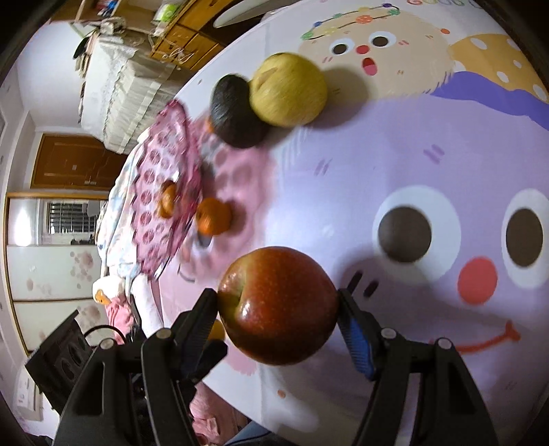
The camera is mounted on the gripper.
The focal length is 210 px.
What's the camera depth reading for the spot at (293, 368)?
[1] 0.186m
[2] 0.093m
1
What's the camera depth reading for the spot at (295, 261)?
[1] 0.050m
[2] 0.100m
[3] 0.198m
2
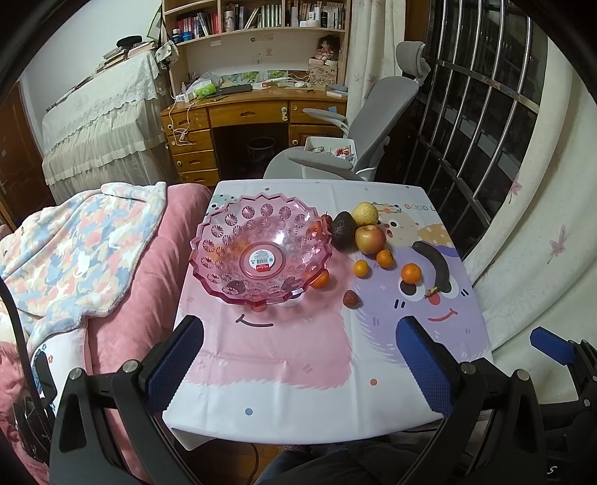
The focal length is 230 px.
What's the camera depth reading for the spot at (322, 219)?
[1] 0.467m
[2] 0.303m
1
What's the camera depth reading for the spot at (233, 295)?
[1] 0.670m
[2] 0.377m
2
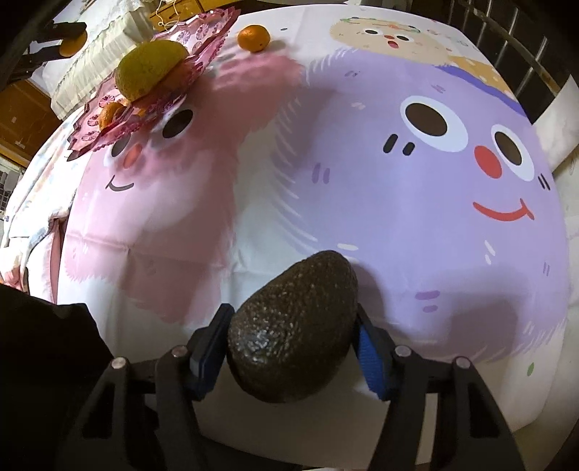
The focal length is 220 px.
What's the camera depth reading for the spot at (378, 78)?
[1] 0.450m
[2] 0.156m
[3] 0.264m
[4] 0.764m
2
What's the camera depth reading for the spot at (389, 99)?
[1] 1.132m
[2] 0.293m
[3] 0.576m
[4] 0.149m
4
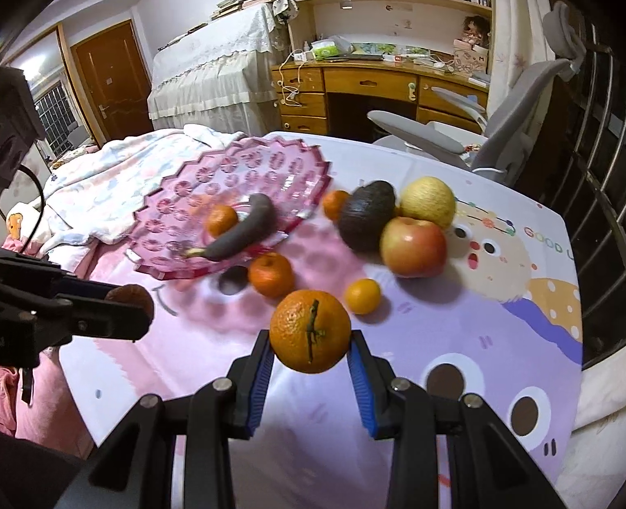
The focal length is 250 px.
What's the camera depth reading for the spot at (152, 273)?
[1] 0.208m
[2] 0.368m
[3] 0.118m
1
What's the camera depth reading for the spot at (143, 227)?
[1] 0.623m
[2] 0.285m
2
